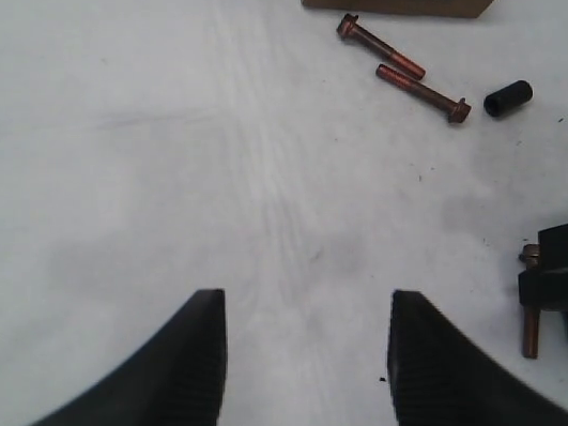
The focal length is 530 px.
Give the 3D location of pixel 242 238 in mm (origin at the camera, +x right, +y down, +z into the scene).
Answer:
(-26, 16, 331)

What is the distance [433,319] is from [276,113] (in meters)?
0.278

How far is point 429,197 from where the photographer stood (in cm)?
36.7

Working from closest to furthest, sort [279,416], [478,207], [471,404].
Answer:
[471,404], [279,416], [478,207]

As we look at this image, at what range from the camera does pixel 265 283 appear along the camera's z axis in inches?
12.81

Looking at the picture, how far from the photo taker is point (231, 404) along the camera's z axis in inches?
11.86

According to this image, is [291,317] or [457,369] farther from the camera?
[291,317]

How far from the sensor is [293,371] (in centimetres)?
31.3

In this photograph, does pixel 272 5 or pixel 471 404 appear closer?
pixel 471 404

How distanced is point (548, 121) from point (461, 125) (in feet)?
0.255

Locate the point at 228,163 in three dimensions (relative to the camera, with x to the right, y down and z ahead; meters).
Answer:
(-0.036, -0.032, 0.344)

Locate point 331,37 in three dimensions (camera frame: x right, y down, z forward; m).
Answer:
(0.035, -0.132, 0.391)

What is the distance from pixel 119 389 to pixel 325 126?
30.5 centimetres

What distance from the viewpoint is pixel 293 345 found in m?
0.318

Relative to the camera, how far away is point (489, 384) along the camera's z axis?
79mm

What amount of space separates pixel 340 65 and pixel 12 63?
0.217m

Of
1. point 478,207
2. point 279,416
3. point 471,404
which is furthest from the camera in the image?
point 478,207

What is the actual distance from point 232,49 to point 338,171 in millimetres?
115

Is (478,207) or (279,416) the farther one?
(478,207)

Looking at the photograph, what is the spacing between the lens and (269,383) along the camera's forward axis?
309 mm

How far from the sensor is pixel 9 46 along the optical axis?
0.338m

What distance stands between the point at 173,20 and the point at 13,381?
0.244m

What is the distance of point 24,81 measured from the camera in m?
0.333
